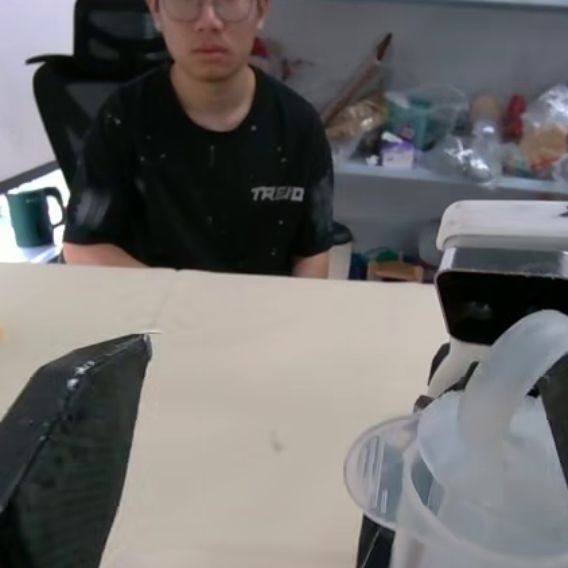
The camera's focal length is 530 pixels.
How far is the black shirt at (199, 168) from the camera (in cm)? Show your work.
Real size: about 43.1 cm
Edge pixels: (80, 161), (331, 176)
Size in the image = sqrt((331 - 80)^2 + (176 - 161)^2) = 251 px
Distance = focal length * real size / size in the image = 530 * 43.1 / 251 = 91.0 cm
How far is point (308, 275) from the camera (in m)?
1.010
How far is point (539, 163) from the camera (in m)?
1.459
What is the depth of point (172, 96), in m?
0.857
